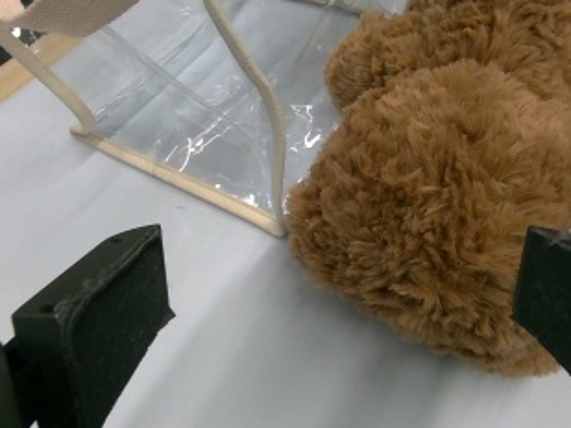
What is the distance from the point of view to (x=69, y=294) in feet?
0.22

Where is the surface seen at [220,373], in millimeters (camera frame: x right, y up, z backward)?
(-34, -86, -215)

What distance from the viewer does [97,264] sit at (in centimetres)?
7.6

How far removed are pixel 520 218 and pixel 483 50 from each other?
71 millimetres

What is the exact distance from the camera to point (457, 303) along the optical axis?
0.434 feet

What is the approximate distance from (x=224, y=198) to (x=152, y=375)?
0.12 meters

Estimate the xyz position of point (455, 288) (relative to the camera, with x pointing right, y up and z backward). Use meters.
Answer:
(0.058, -0.026, -0.134)

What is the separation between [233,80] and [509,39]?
24.1cm

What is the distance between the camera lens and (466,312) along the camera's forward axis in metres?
0.13

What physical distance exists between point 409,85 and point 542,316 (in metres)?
0.10

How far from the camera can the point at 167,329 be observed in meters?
0.23

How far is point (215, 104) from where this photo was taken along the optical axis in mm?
332

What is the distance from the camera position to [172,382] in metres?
0.22

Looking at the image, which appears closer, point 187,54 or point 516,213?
point 516,213

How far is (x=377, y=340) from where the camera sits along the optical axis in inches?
8.40

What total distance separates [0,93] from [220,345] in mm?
326

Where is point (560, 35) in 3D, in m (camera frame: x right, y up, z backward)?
(0.102, 0.066, -0.143)

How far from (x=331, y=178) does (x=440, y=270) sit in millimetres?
59

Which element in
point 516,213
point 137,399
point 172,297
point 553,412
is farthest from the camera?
point 172,297

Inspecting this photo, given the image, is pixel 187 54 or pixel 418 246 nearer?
pixel 418 246

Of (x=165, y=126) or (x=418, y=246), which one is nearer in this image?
(x=418, y=246)

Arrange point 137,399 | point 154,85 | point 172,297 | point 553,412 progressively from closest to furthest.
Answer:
point 553,412 → point 137,399 → point 172,297 → point 154,85

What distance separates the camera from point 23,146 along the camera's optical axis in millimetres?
332
